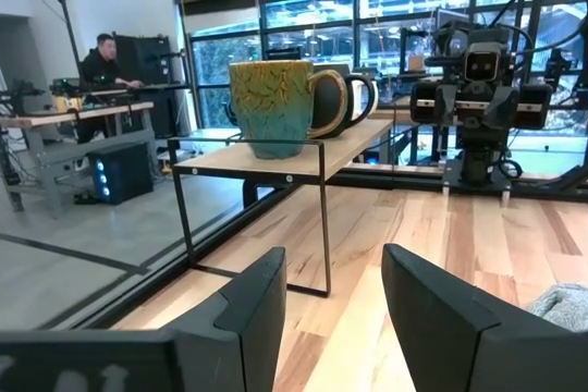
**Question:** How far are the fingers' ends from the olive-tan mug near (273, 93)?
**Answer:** The fingertips are 313 mm from the olive-tan mug near (273, 93).

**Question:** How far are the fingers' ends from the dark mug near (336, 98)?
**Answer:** The fingertips are 324 mm from the dark mug near (336, 98).

